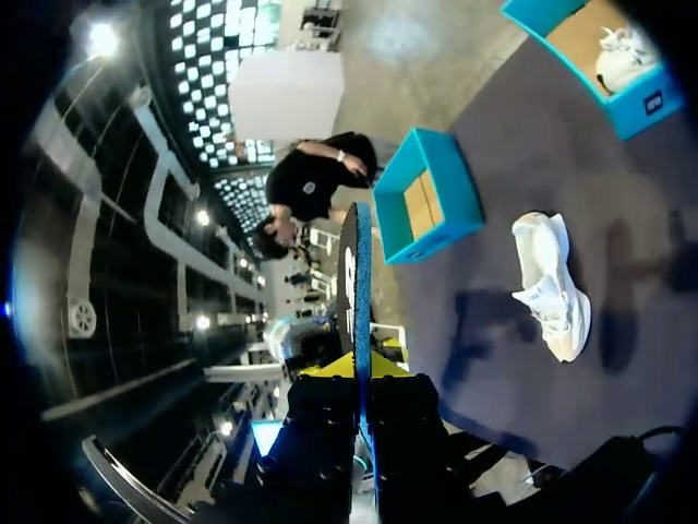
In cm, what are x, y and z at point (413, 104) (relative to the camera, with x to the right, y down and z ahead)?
(53.0, -176.0, 196.5)

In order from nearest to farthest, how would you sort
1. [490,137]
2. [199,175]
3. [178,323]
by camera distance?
[490,137]
[178,323]
[199,175]

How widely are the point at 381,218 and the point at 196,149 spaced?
7.258m

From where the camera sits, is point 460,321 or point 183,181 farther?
point 183,181

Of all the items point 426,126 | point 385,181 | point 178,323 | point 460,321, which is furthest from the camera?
point 178,323

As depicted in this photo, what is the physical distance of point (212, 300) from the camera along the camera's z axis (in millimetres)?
6093

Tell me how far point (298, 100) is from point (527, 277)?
5952 mm

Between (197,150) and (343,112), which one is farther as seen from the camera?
(197,150)

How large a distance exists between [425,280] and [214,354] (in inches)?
287.36

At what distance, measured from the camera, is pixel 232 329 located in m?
6.620

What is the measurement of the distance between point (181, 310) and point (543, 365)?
6.852 metres

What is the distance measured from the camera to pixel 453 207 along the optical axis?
1.635ft

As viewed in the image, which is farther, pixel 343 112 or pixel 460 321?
pixel 343 112

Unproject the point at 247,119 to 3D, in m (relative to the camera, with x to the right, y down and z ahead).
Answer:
(-2.956, -3.750, 4.333)

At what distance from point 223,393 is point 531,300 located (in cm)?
778.5

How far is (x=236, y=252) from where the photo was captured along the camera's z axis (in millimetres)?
7078

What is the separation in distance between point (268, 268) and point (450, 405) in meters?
7.244

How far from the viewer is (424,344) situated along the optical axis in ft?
2.820

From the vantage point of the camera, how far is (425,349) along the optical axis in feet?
2.793

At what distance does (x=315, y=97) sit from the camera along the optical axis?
430.6cm

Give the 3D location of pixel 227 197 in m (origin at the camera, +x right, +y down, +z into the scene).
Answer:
(-4.637, -2.417, 6.515)

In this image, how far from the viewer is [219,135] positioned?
4769mm

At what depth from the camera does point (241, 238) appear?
7.313 metres
